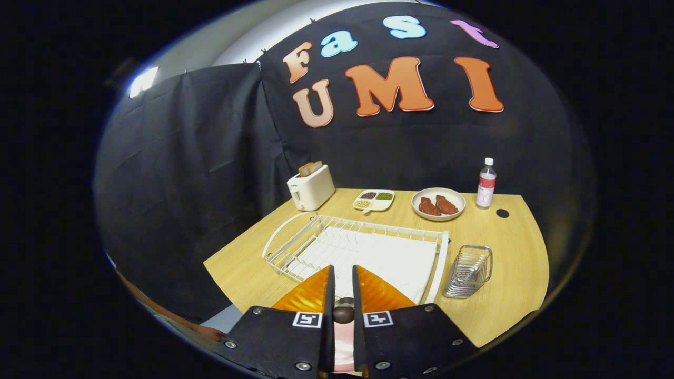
Operator: Say the depth of the dish rack located at (358,247).
Robot: 457 mm from the camera.
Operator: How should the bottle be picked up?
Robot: Grip it gently around the middle and keep it upright so it doesn't tip over.
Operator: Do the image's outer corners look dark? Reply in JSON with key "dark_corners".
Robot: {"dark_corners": true}
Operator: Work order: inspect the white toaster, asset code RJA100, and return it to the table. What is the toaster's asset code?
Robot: RJA100
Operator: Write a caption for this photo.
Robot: A robot gripper faces a wooden table set with a toaster, a white rack, food and a bottle, in front of a black curtain with colourful letters.
Operator: What's the distance from my viewpoint to the divided tray located at (373,200)?
Robot: The depth is 682 mm.
